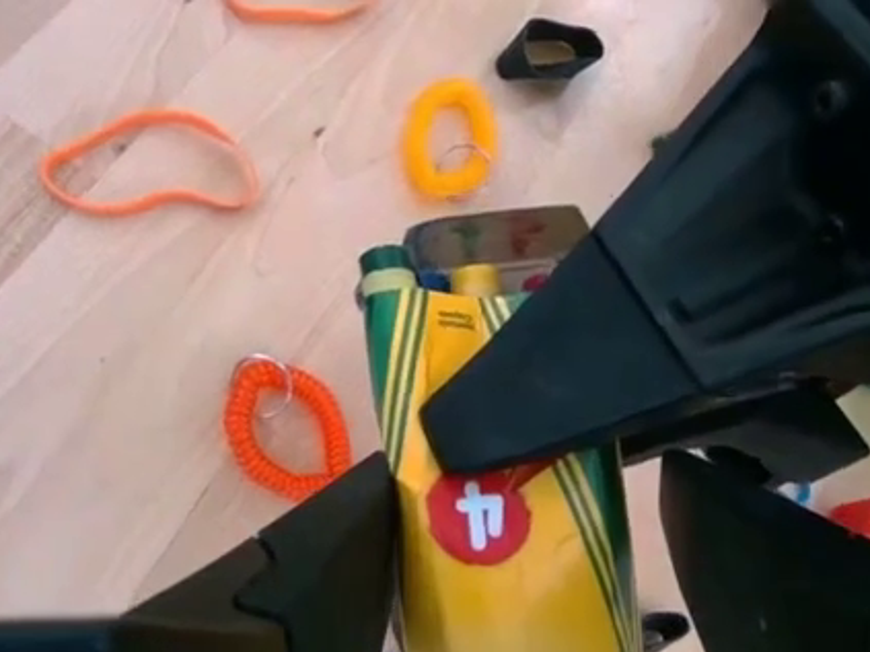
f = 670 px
(1) Placing a thin print of this photo face up on a lightbox and looking down, which side would the orange coil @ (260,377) appear on: right or left?
Solution: left
(2) Would a sideways shift to the camera's right take the gripper toward or away from the orange coil?
Solution: away from
